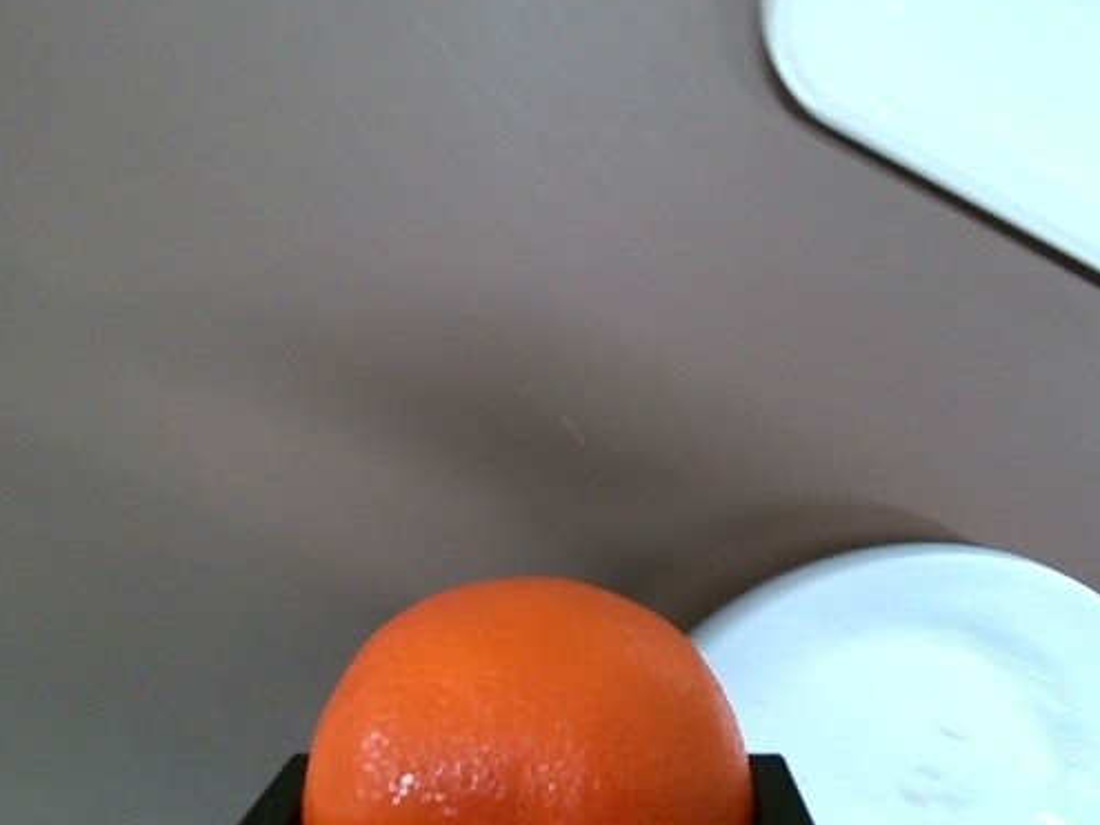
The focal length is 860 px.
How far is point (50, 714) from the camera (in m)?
0.332
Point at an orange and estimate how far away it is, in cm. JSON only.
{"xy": [527, 794], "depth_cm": 12.1}
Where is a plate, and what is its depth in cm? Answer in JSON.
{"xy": [981, 728], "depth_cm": 34.2}
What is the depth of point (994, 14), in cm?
27.5
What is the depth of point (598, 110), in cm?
27.9
